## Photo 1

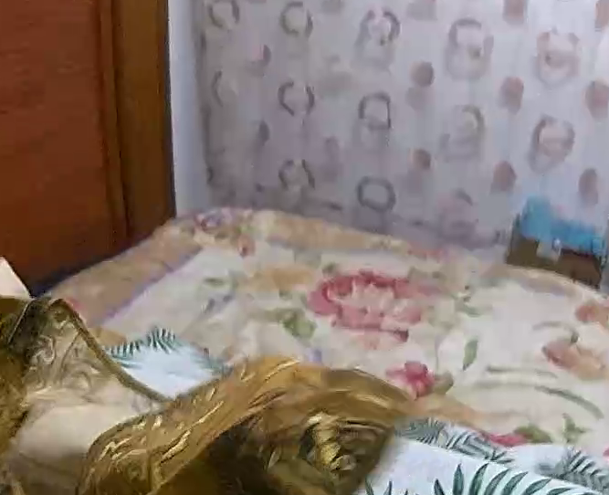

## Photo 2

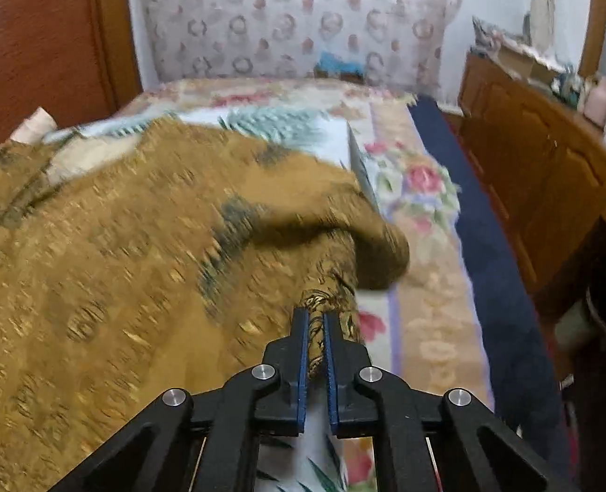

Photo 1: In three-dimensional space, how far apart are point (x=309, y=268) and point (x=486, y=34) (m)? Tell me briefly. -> Roughly 1.15 meters.
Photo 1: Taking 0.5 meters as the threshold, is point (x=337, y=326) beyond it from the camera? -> Yes.
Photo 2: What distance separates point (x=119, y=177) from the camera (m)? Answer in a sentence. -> It's 0.24 meters away.
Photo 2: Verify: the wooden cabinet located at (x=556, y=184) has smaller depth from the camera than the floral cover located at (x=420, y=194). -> No.
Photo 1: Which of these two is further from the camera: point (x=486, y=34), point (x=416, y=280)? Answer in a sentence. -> Point (x=486, y=34) is the farther one.
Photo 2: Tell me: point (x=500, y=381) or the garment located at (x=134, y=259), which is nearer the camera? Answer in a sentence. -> That's the garment located at (x=134, y=259).
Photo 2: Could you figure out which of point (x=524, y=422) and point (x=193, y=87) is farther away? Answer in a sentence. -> That would be point (x=193, y=87).
